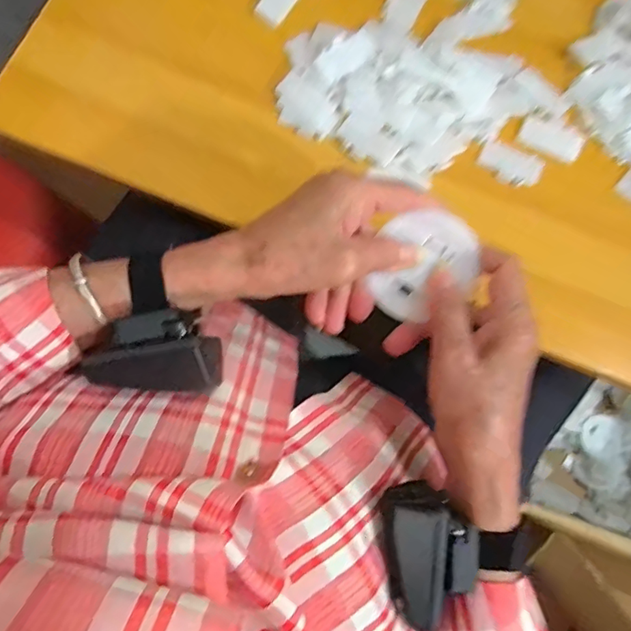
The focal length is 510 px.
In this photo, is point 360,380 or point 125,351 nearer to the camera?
point 125,351

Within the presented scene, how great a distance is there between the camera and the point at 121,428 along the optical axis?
0.848 ft

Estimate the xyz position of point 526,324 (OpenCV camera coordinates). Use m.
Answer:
(0.116, 0.005, 0.279)

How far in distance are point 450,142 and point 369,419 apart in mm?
225

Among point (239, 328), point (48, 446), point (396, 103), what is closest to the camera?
point (48, 446)

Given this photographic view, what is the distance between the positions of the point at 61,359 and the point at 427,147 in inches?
11.66

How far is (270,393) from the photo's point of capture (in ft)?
0.96

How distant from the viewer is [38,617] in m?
0.16

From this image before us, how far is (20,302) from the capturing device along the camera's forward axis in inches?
10.65

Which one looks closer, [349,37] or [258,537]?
[258,537]

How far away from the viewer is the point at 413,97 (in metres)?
0.40

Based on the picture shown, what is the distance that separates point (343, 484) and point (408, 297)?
0.12 m

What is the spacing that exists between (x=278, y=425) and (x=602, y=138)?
13.40 inches

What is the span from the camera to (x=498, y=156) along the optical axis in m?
0.40

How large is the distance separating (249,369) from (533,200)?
0.26 metres

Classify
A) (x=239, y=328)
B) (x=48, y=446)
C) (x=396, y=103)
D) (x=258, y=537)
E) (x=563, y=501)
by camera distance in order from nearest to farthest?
(x=258, y=537), (x=48, y=446), (x=239, y=328), (x=396, y=103), (x=563, y=501)

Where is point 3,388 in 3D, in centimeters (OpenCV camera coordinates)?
(-16.8, 3.9, 27.3)

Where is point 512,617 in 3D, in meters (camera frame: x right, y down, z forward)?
(0.103, 0.158, 0.266)

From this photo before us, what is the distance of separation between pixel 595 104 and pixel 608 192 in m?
0.08

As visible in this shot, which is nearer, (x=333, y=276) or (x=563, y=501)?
(x=333, y=276)

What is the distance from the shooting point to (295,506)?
247 mm

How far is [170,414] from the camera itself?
10.35 inches

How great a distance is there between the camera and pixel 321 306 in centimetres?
31.1
